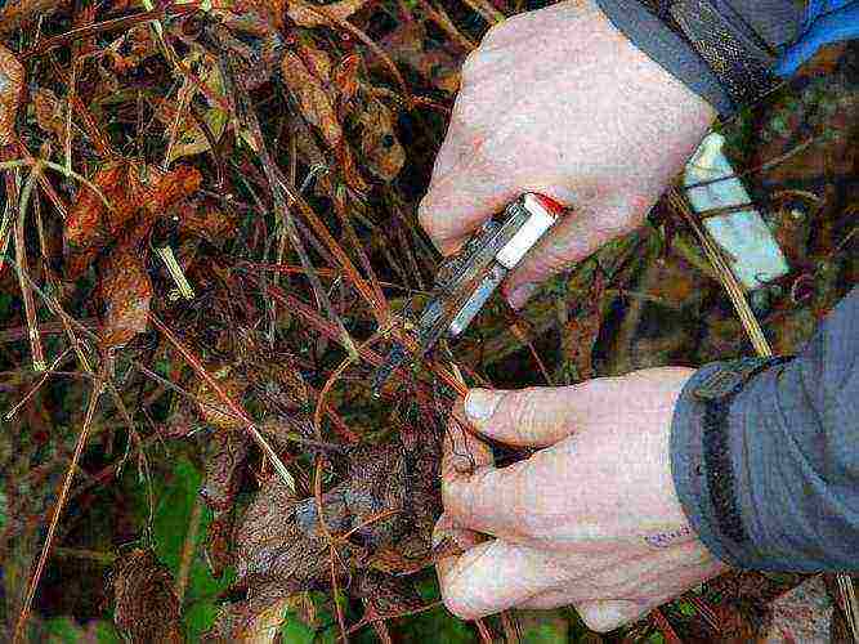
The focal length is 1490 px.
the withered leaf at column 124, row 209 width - 4 centimetres
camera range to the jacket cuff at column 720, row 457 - 62 centimetres
